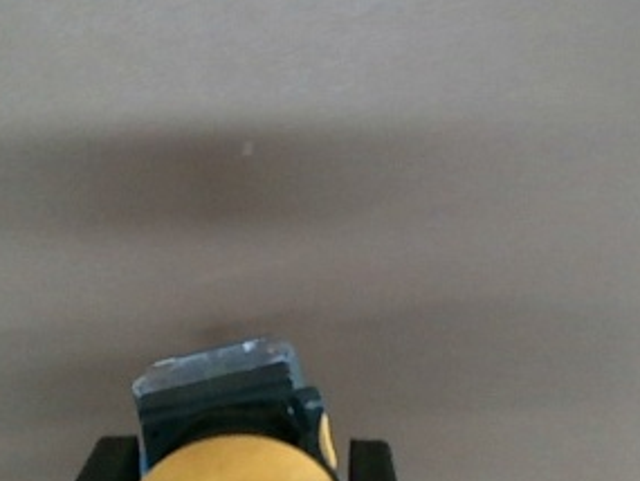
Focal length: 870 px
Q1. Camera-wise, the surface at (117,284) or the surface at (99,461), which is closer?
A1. the surface at (99,461)

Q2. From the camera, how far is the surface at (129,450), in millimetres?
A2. 155 mm

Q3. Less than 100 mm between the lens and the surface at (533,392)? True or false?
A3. false

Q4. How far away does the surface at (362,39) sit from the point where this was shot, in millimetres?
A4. 249 mm

